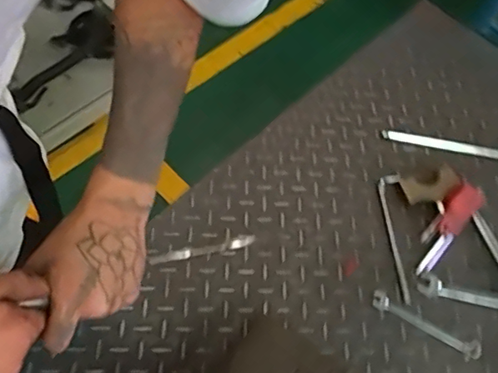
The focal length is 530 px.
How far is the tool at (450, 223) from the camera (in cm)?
79.8
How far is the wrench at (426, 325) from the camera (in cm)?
73.7
